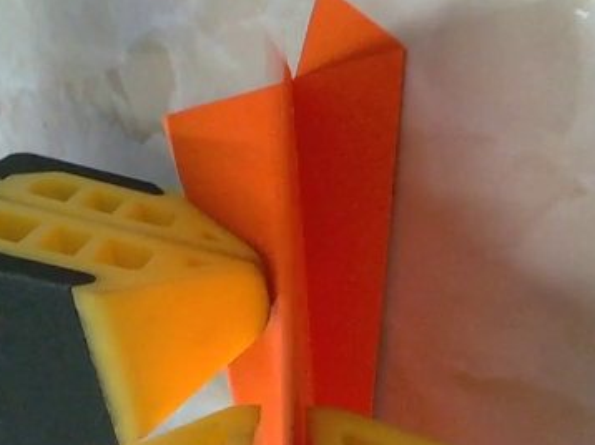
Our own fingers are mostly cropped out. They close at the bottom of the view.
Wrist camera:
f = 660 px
by how far is the paper plane @ [339, 168] above or below the gripper axis in the wrist cam image
Measure in cm. Number only. Count up as positive. +2.7
What lateral offset separates the paper plane @ [339, 168] from the gripper's fingertips (cm)? Number only. Count right as positive. +1.0
how far ahead along the gripper direction is the paper plane @ [339, 168]
Measure in cm. Number only. 3.4
